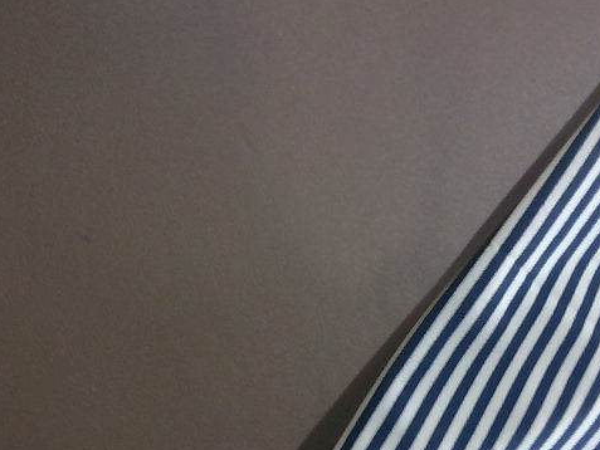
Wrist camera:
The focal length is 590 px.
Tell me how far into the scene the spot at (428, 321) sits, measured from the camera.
0.171 m

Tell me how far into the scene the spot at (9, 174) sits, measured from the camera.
0.158 m

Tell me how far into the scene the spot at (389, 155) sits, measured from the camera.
0.177 m

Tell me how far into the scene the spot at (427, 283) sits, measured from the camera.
0.174 m

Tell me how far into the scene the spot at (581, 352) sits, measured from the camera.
0.172 m

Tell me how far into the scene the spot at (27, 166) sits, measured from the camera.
0.159 m

